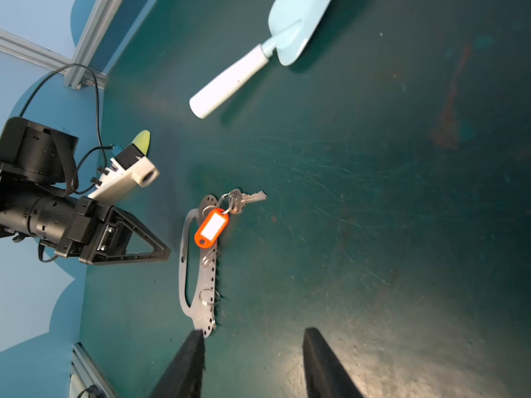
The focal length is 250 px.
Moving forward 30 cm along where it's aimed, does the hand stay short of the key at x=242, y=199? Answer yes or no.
No.
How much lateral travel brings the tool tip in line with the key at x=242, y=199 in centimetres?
Close to 0.6 cm left.
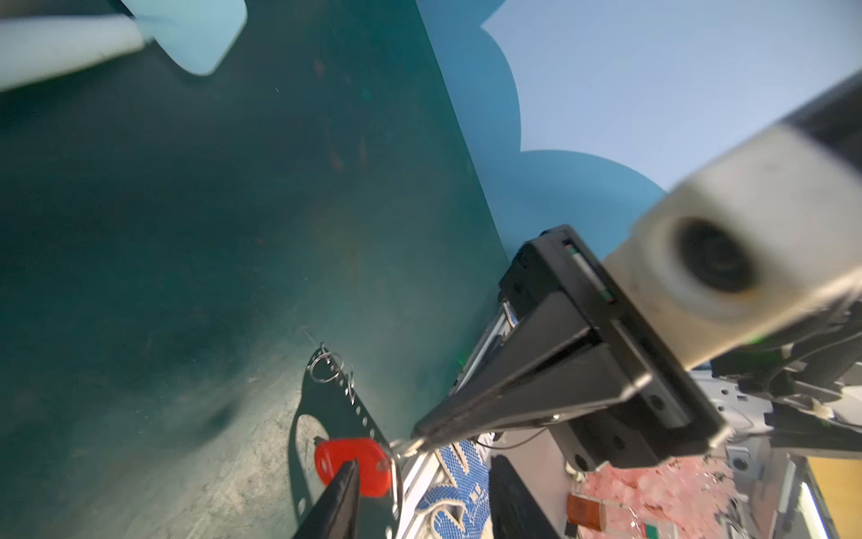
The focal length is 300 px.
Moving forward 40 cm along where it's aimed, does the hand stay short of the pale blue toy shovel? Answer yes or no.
No.
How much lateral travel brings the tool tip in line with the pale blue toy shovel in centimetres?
Close to 17.6 cm left.
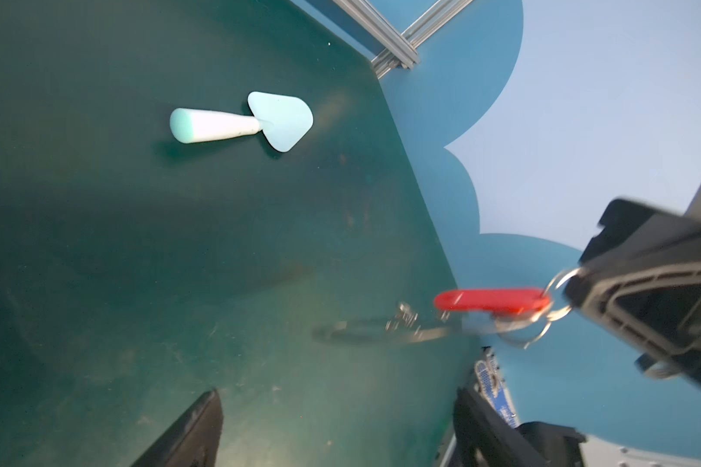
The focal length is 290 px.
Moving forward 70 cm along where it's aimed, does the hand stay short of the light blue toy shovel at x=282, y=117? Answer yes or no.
No.
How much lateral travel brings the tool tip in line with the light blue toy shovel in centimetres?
Close to 6.4 cm left.
